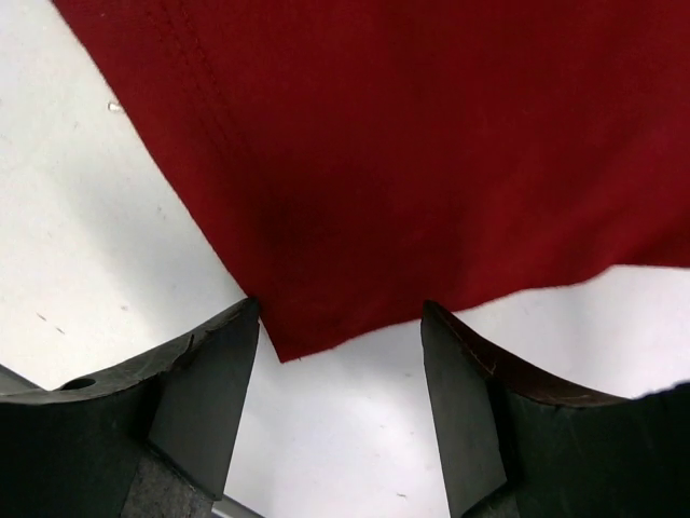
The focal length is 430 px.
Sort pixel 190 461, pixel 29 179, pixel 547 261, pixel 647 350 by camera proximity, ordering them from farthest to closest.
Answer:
1. pixel 647 350
2. pixel 547 261
3. pixel 29 179
4. pixel 190 461

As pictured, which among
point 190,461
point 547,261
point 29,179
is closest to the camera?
point 190,461

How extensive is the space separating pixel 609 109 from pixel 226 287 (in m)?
0.13

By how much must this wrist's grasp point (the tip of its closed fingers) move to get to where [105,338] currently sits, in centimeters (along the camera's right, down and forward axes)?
(-8.6, 1.1, 0.5)

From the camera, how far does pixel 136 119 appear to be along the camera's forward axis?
0.343 feet

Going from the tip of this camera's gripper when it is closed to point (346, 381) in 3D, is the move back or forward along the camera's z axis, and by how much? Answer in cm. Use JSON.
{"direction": "forward", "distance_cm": 3.7}

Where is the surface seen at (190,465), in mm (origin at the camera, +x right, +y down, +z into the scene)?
(-34, 44, 88)

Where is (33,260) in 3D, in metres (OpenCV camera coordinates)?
(-0.099, 0.001, 0.129)

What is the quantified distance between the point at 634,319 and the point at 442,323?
0.11m

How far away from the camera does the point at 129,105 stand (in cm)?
10.2

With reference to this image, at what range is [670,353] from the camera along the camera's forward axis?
19.8 cm

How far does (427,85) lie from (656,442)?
91 millimetres

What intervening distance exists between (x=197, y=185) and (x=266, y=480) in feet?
0.64

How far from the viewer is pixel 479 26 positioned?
0.321 feet

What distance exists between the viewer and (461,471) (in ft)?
0.30

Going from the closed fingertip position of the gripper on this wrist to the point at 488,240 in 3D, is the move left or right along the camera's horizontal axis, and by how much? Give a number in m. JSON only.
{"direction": "right", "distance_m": 0.050}

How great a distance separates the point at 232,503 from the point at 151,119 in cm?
24.6

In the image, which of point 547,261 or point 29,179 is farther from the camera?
point 547,261

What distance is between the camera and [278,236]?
5.21 inches

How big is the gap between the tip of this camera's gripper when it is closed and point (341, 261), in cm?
1.9

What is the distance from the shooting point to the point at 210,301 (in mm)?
148

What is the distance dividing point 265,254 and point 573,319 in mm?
127

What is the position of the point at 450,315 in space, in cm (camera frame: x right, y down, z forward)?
(2.9, 1.7, 12.6)

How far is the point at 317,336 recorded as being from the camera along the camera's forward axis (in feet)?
0.54

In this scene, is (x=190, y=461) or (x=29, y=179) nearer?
(x=190, y=461)

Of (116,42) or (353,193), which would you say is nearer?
(116,42)

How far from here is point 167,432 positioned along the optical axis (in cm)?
7.8
